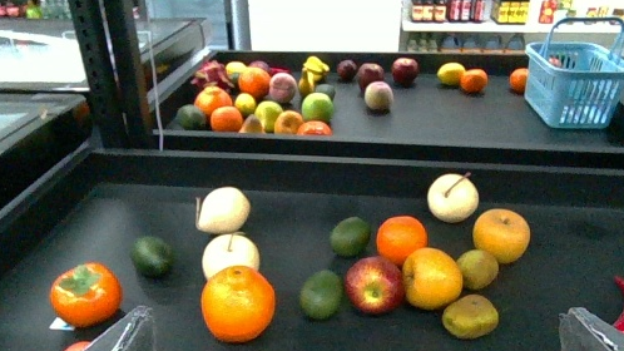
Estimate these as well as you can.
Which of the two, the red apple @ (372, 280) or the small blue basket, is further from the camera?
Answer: small blue basket
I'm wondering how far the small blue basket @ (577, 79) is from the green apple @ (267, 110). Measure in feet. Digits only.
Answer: 2.5
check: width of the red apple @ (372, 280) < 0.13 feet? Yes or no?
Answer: no
